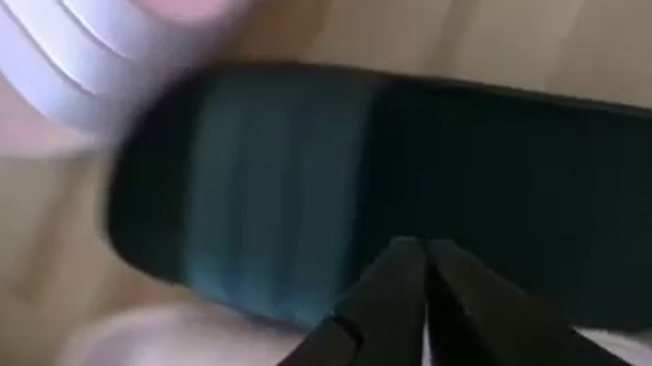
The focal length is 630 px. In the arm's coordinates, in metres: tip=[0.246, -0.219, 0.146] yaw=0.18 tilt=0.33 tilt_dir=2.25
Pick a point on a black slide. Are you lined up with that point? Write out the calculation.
Black slide: at (440, 196)
Going straight down, the gripper lands at: (448, 189)
Gap right in the image ≈ -0.003 m
Gap up in the image ≈ -0.003 m
Image right, in the arm's axes = (cos(yaw), sin(yaw)) = (cos(0.18), sin(0.18)) = (0.984, 0.179)
Image up, in the arm's axes = (-sin(yaw), cos(yaw)) = (-0.179, 0.984)
Move = gap right * image right + gap up * image up = -0.003 * (0.984, 0.179) + (-0.003) * (-0.179, 0.984) = (-0.002, -0.003) m
New position = tip + move = (0.246, -0.219) + (-0.002, -0.003) = (0.244, -0.222) m
Length of the move = sqrt((-0.002)^2 + (-0.003)^2) = 0.004 m
Lined up (within 0.02 m)? 0.004 < 0.02, so yes
